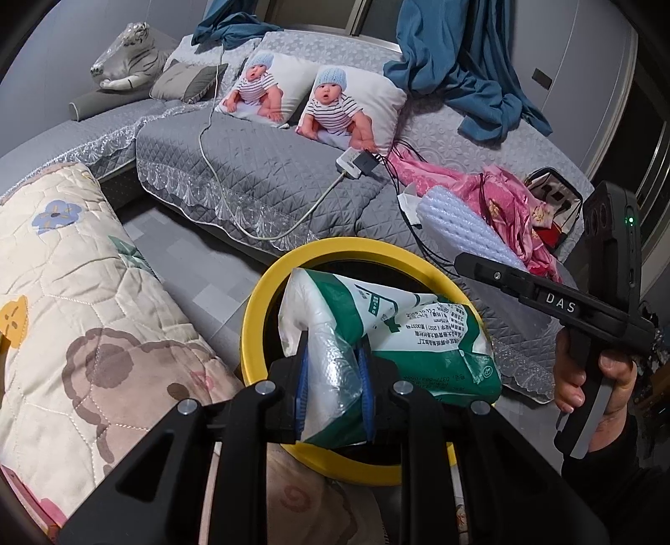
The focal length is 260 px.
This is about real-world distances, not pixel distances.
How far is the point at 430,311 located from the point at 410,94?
1.064m

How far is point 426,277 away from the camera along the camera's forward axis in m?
0.320

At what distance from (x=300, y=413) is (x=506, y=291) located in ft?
0.516

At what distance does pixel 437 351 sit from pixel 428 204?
0.129 meters

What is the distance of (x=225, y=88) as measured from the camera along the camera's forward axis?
3.511 feet

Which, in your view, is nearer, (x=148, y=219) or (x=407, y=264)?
(x=407, y=264)

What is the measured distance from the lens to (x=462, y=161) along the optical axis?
0.926 metres

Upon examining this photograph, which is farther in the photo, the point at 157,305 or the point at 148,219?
the point at 148,219

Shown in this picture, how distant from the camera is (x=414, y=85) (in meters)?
0.785

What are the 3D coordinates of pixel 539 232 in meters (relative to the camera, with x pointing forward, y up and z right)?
(0.794, 0.163, 0.833)

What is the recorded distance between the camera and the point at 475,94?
2.538 feet

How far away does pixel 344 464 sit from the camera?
14.6 cm

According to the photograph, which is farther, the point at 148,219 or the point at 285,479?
the point at 148,219

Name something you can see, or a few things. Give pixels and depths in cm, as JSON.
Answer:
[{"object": "bin", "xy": [255, 318], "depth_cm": 20.9}, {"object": "wrapper", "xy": [389, 331], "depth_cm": 11.8}]

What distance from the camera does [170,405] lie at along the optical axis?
0.124 meters

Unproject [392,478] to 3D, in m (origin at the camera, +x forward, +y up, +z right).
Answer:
(0.142, -0.153, 0.043)

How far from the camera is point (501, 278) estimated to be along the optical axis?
0.506 feet

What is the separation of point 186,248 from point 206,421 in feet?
3.406
